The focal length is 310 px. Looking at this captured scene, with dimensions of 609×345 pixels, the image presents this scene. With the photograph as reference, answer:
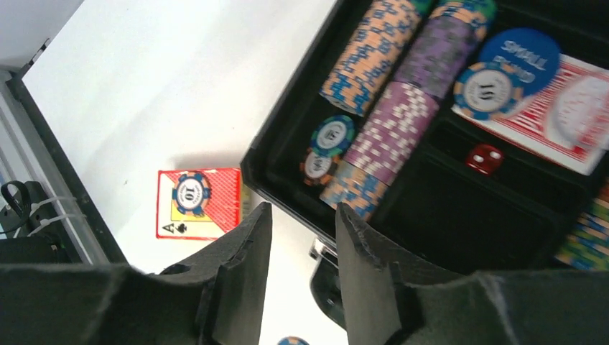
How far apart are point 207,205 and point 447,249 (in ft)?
0.668

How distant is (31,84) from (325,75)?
41.3cm

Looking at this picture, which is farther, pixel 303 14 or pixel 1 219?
pixel 1 219

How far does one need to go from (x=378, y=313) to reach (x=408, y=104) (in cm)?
17.6

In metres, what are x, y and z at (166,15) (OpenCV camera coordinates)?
(-0.159, -0.177, 0.346)

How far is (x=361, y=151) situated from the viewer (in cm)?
22.1

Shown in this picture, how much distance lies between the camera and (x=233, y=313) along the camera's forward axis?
2.73 inches

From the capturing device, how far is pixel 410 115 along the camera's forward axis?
21.3cm

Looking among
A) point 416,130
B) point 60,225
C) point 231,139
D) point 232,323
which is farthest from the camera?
point 60,225

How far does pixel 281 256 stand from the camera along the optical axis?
27.9cm

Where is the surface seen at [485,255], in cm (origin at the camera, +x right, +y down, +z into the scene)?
(12.8, 5.9, 22.0)

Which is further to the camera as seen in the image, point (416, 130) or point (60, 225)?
point (60, 225)

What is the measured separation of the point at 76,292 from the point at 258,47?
308mm

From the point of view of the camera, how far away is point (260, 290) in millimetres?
109

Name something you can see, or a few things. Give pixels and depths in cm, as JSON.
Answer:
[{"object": "chip", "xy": [191, 192], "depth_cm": 28.5}]

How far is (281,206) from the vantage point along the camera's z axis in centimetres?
23.1

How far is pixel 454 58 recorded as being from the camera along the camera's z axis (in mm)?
211

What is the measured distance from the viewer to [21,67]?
1.428 ft
